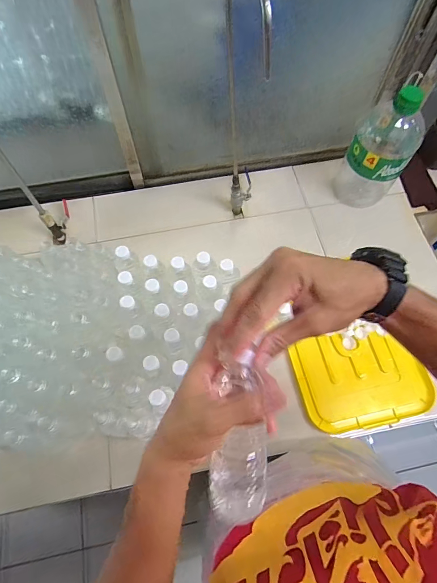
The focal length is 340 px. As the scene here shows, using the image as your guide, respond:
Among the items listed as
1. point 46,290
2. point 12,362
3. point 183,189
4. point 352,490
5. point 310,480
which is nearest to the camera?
point 352,490

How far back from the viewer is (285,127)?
0.926 meters

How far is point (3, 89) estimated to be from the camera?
83.02 inches

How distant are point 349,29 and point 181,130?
442 millimetres

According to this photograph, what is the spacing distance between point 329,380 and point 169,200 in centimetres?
69.6

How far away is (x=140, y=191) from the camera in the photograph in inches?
40.29

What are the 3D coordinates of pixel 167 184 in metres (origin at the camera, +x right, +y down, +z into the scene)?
(-0.155, -0.325, 1.026)

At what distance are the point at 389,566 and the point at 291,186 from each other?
0.952 metres

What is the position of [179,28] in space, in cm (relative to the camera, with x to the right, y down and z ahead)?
(-8.2, -55.8, 72.5)

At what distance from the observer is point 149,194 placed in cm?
103.7

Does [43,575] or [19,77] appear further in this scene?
[19,77]

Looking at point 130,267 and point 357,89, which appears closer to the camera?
point 130,267

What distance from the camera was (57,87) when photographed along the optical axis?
2.217 meters

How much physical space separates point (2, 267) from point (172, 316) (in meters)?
0.369

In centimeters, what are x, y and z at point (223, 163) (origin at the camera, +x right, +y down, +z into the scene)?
(1.3, -36.5, 96.7)

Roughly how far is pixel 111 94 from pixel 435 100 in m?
0.867

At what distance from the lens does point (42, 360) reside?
62.3 cm

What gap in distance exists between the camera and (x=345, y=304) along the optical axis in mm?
278

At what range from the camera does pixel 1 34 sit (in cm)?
190.8

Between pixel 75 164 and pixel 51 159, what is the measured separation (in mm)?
71

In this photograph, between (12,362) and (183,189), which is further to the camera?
(183,189)

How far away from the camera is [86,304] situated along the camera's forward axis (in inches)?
26.22

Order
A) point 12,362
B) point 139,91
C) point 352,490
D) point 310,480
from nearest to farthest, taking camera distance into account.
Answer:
1. point 352,490
2. point 310,480
3. point 12,362
4. point 139,91
